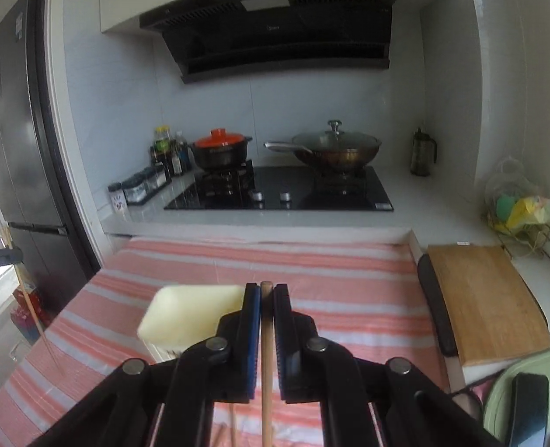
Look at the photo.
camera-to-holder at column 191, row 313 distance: 43.8 centimeters
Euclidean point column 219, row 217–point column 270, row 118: 59.5 centimeters
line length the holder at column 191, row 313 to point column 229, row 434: 22.0 centimeters
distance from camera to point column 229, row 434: 30.2 centimeters
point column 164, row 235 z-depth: 80.7 centimeters
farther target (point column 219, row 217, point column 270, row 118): point column 270, row 118
